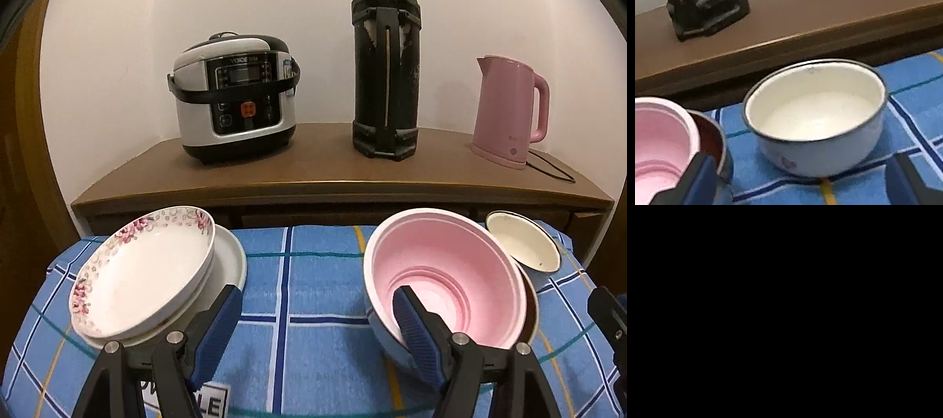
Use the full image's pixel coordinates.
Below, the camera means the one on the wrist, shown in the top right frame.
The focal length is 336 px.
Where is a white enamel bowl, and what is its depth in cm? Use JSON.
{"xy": [817, 119], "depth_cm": 27.8}
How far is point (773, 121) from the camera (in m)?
0.267
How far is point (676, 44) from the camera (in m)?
0.419
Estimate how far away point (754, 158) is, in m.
0.259
